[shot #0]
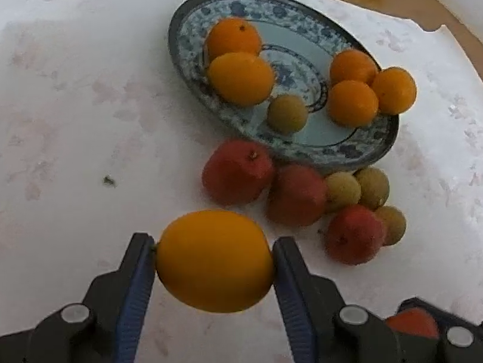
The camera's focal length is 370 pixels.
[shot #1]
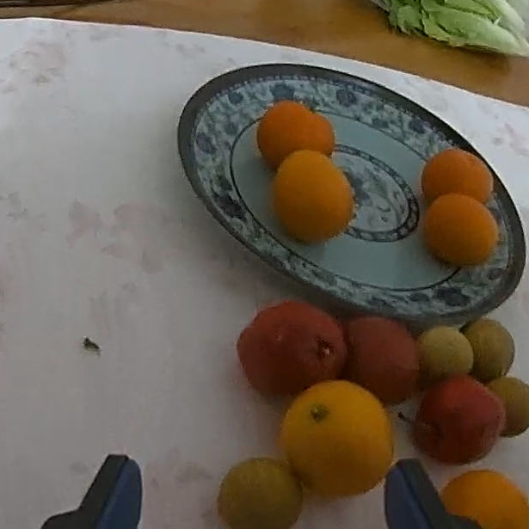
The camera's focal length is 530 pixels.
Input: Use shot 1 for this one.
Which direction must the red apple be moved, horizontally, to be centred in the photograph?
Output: Left
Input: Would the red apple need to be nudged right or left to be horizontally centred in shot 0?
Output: Left
